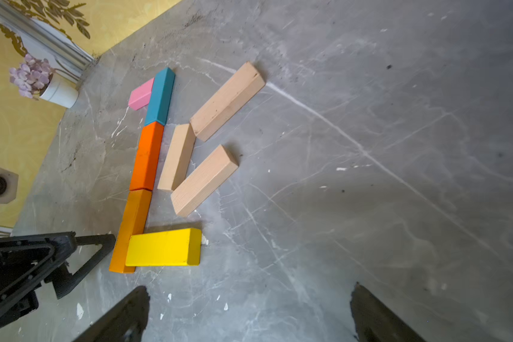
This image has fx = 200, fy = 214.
**Would you need to slide right to line up with the blue block near (160,100)? True or false?**
false

**Robot, how far forward along the gripper's pointing direction is the orange block near (135,211) from your fingertips? Measure in inches. Digits only.**
5.3

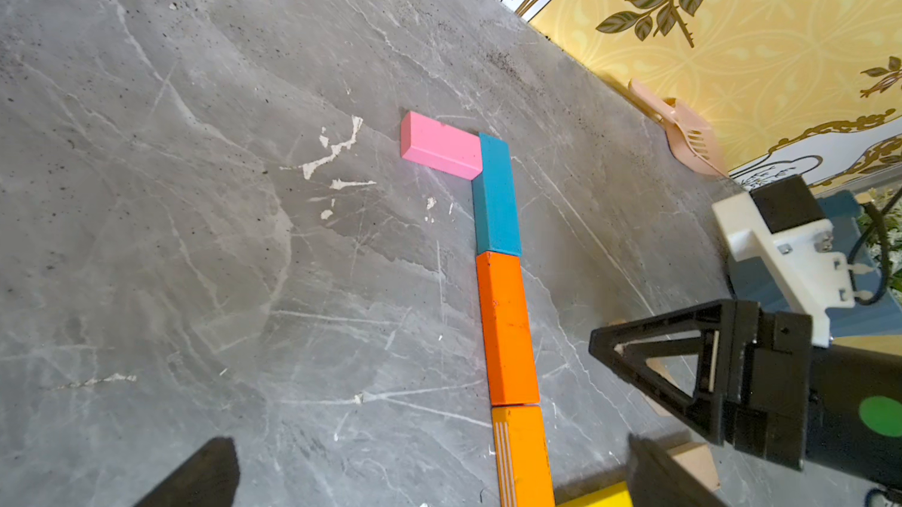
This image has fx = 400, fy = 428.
**Would you need to slide right to line up with the orange block near (511,366)? True or false?**
true

**Robot, how far forward along the gripper's pointing direction is the blue block near (494,194) from your fingertips? Measure in inches. Digits only.**
8.2

